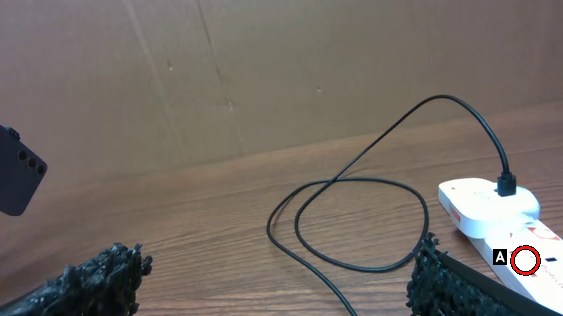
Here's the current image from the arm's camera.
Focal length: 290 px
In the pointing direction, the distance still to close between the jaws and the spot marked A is 11.7 cm.
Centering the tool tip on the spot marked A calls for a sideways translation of 21.4 cm right.
